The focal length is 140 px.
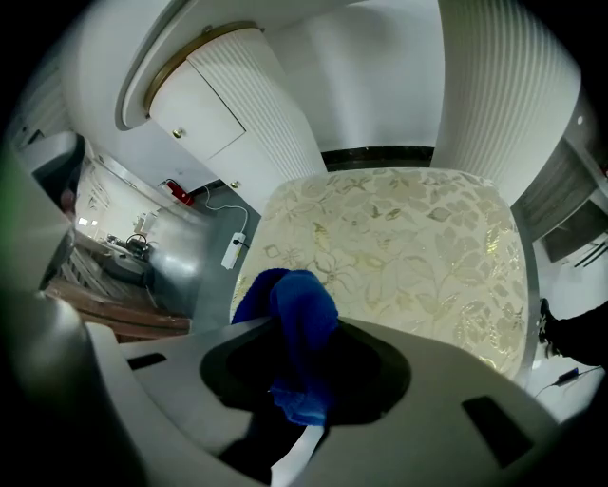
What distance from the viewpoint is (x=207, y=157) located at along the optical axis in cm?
34.7

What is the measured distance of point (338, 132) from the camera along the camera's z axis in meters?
0.603

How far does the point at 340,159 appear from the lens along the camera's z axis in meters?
0.745

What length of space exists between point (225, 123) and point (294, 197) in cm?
29.1

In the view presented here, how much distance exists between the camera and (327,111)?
51.6 centimetres

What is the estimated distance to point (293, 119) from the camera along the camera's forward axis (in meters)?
0.348

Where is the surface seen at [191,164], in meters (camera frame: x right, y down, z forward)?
(-1.042, -0.719, 1.008)

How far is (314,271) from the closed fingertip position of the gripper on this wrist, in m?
0.044

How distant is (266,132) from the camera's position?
1.049ft

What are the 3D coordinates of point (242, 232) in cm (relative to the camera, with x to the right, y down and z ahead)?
(-40.5, -6.7, 87.9)

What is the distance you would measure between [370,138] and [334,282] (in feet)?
2.548

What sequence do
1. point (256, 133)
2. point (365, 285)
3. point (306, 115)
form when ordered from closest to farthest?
point (365, 285), point (256, 133), point (306, 115)

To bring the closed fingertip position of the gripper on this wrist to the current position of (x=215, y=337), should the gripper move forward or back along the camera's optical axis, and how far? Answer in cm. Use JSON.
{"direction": "back", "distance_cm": 4.5}

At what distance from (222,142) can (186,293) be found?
3.838 feet

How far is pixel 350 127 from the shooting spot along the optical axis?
56.5 cm

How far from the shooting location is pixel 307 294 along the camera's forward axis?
94 millimetres

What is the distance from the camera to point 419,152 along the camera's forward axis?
0.553 metres

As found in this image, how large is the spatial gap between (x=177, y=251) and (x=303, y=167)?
5.264 ft

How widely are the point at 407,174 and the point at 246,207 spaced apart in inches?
39.46

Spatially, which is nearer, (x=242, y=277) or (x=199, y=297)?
(x=242, y=277)

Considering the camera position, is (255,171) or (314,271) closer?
(314,271)

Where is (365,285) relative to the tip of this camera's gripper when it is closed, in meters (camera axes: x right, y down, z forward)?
(0.058, -0.016, 0.009)

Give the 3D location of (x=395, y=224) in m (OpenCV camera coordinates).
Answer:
(0.087, -0.018, 0.125)

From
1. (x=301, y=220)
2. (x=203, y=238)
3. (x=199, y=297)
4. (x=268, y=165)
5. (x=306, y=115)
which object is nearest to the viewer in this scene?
(x=301, y=220)

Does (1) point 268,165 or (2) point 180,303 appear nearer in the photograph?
(1) point 268,165

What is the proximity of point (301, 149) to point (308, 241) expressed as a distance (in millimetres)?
401

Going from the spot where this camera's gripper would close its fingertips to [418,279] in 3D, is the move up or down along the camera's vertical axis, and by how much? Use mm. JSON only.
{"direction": "up", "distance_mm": 23}
